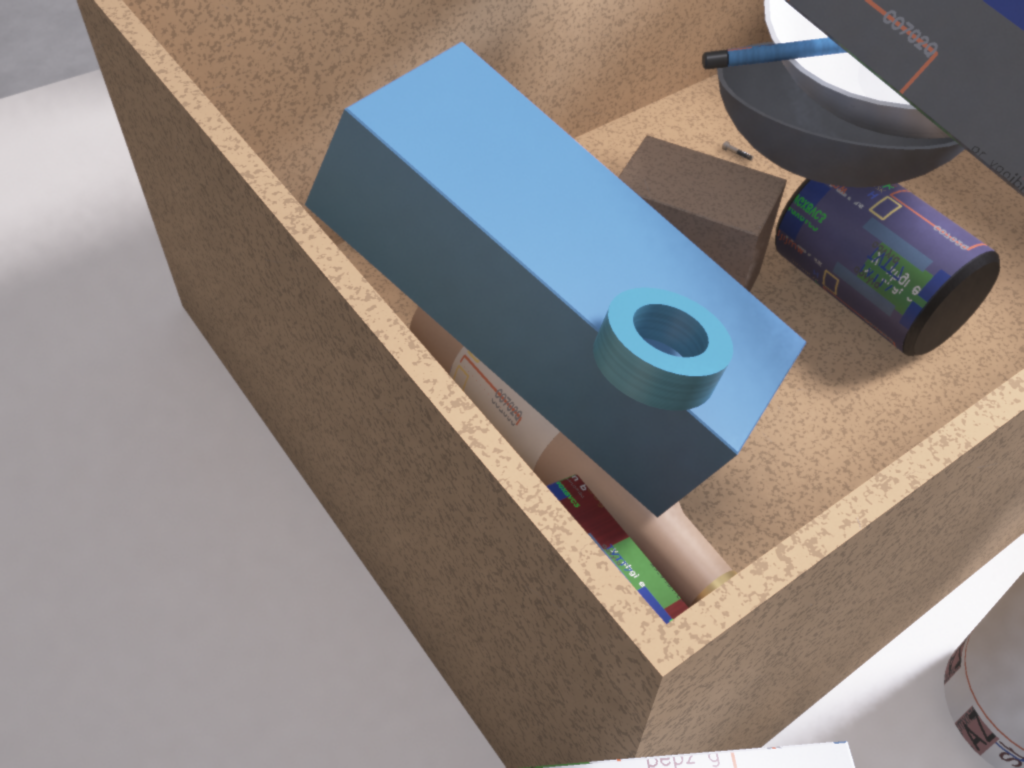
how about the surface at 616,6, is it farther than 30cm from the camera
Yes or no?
Yes.
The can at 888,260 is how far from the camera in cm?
55.8
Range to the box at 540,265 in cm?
42.4
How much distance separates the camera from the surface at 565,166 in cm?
46.7
